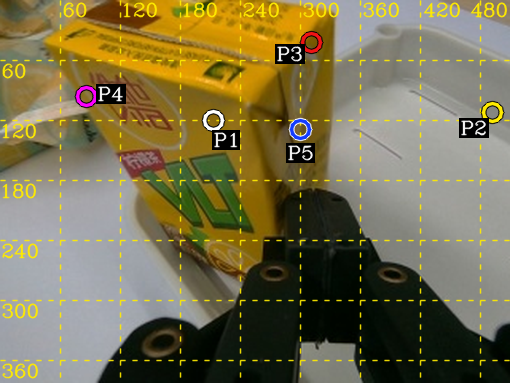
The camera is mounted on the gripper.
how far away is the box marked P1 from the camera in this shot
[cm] 8.2
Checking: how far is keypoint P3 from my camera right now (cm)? 8.5
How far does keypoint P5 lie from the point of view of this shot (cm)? 9.9
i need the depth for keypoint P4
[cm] 9.6
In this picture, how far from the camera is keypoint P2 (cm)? 20.2
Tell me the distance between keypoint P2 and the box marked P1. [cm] 20.0
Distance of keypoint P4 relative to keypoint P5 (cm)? 5.9
